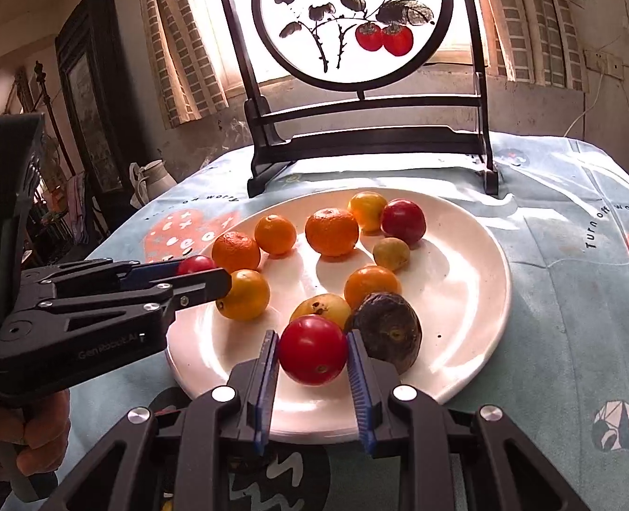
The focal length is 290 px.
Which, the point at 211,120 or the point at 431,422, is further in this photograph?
the point at 211,120

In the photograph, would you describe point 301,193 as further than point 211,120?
No

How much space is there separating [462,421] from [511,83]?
1.056 m

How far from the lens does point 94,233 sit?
4.955 feet

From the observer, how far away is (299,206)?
1.009 ft

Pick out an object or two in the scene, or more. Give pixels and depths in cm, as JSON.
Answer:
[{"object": "dark wrinkled fruit", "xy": [387, 326], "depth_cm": 14.1}, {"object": "white plate", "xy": [460, 298], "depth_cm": 18.0}, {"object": "round persimmon painting", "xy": [352, 20], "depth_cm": 28.9}]

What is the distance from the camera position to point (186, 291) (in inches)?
5.43

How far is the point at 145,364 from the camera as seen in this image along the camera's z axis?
0.204m

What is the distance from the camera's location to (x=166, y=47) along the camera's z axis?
31.40 inches

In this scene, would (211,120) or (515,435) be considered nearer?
(515,435)

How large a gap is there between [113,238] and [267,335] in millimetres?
444

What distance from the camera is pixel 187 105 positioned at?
3.123 feet

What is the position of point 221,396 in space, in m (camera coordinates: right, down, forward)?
(-0.027, 0.041, 0.074)

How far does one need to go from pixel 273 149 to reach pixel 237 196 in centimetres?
9.9

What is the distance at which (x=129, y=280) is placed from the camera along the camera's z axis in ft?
0.495

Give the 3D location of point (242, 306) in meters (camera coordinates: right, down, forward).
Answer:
(-0.050, 0.035, 0.197)

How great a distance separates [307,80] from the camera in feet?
1.255

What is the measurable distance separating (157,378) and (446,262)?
0.248 metres
